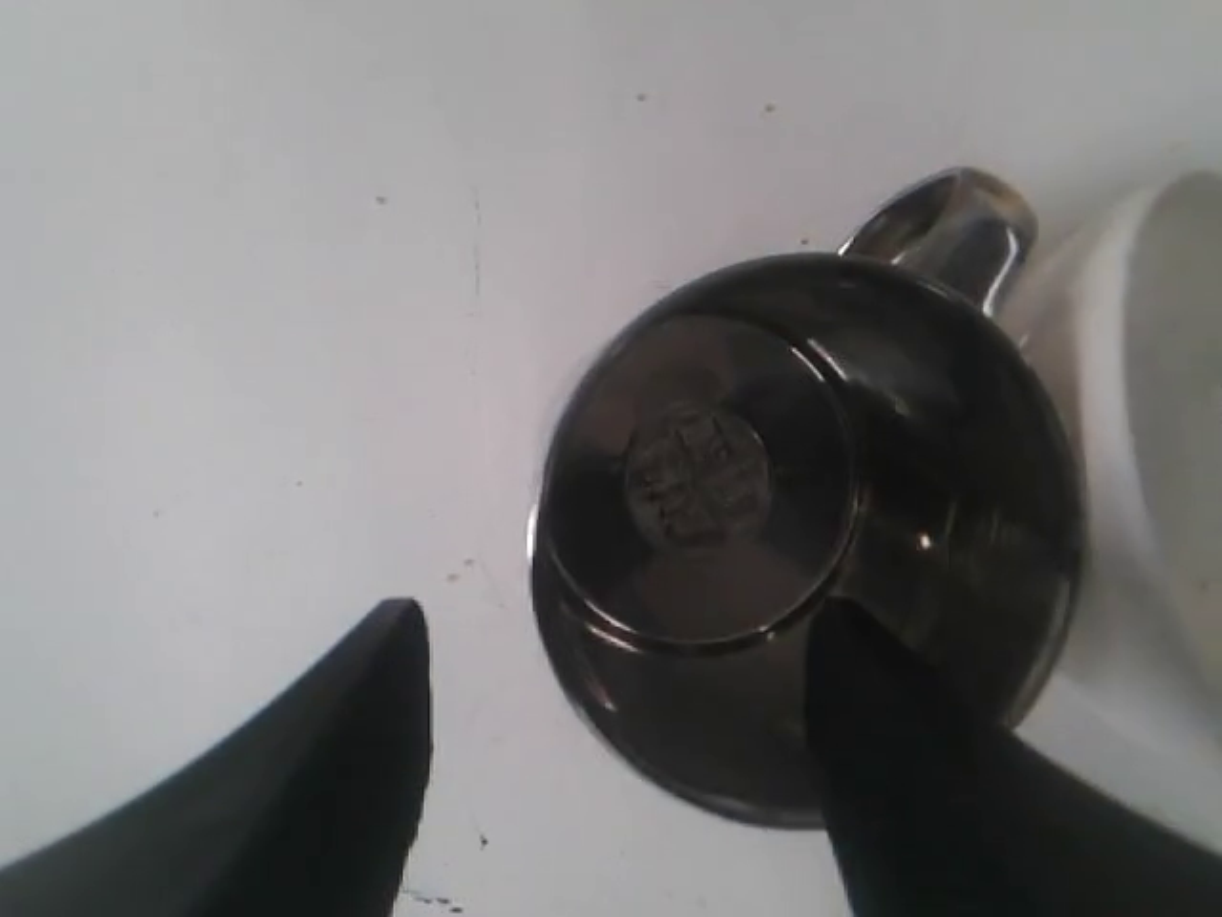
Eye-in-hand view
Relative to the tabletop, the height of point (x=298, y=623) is 0.0 cm.
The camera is 20.9 cm above the tabletop.
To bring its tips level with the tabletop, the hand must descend 9.0 cm.
